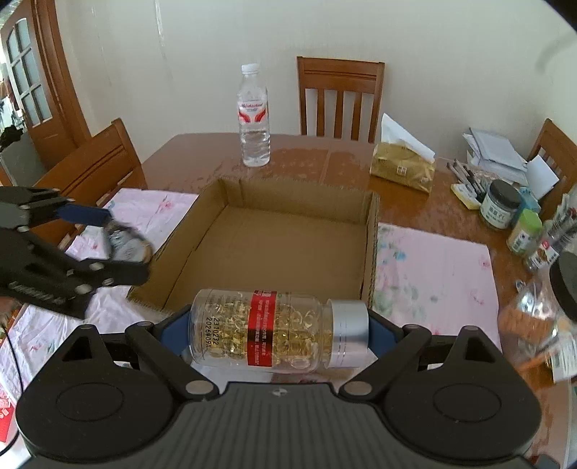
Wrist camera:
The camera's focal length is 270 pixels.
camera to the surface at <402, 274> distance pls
That's 34.5 cm.
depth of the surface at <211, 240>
39.4 cm from the camera.
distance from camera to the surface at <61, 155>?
About 148.5 cm from the camera.
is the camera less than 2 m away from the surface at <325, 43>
yes
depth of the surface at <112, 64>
Around 112.1 cm.
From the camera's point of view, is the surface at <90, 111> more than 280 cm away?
no
